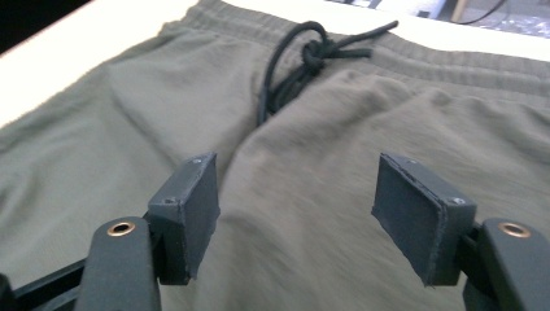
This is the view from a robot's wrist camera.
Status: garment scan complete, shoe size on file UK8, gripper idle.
Is the gap between the camera and point (x=466, y=93) smaller than 20 inches? Answer in JSON.
Answer:
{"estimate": true}
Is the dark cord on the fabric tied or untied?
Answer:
The dark cord is tied.
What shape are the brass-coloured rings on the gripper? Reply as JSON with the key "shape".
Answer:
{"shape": "round"}
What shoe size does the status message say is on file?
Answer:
The shoe size on file is UK8.
So how far away from us is point (x=162, y=97) in this picture in inches? Answer in JSON.
Answer:
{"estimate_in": 10.2}
Estimate the distance from the camera to point (x=549, y=113). Answer in inches. Answer in JSON.
Answer:
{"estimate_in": 7.1}
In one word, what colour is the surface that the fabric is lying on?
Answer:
White
In this picture, how far from the camera is the drawstring located at (x=305, y=55) in inches? Answer in JSON.
Answer:
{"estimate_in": 9.4}
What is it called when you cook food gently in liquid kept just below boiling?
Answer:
Simmering
